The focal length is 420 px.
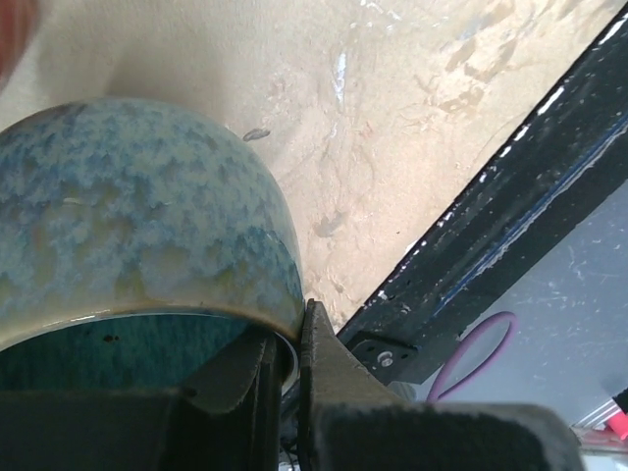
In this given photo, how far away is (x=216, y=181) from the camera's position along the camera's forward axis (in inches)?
4.20

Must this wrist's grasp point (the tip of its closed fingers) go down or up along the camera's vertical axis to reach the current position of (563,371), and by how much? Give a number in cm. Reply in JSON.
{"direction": "down", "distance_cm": 13.4}

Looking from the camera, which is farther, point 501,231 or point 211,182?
point 501,231

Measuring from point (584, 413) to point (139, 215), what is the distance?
725 millimetres

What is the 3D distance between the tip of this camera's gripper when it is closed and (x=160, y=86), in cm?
11.7

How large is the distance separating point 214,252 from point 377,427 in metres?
0.071

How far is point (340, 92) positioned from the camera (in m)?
0.211

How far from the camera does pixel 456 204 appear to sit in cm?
28.0

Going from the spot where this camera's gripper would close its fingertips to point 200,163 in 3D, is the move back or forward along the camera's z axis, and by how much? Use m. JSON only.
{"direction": "back", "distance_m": 0.042}

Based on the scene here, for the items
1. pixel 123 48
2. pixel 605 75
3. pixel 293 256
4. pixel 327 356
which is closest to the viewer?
pixel 327 356

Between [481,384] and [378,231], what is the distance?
272 millimetres

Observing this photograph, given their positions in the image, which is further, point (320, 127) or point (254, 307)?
point (320, 127)

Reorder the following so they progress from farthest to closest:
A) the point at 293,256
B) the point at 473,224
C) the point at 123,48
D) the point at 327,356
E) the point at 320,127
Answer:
the point at 473,224 → the point at 320,127 → the point at 123,48 → the point at 293,256 → the point at 327,356

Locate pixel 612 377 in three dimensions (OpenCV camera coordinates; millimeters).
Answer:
(392, 186, 543)

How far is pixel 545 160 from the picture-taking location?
0.892 feet

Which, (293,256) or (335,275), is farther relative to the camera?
(335,275)

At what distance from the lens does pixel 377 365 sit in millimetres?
359

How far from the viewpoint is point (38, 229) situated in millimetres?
86

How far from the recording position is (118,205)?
9.1 centimetres

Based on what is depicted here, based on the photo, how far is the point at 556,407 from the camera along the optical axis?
561mm

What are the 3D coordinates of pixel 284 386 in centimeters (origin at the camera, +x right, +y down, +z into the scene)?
(-0.8, 4.0, 11.3)

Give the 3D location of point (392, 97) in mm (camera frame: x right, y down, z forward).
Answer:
(41, -72, 221)

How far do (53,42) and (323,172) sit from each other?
0.448 ft

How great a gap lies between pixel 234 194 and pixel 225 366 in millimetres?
44

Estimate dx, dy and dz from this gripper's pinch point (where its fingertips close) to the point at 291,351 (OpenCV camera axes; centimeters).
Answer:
(0.1, 0.6, -3.3)

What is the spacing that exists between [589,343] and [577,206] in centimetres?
23.7

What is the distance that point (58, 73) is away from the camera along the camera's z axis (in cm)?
17.3
